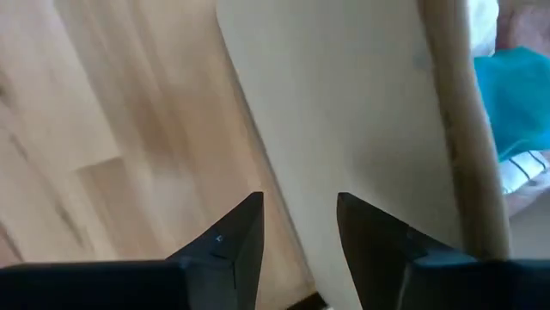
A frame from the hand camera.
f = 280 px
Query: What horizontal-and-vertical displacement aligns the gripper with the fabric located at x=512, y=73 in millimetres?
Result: Correction is 143 millimeters right and 42 millimeters up.
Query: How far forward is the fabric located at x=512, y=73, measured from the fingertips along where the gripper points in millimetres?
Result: Estimated 95 millimeters.
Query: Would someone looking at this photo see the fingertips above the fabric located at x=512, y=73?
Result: No.
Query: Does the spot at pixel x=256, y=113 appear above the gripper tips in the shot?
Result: Yes.
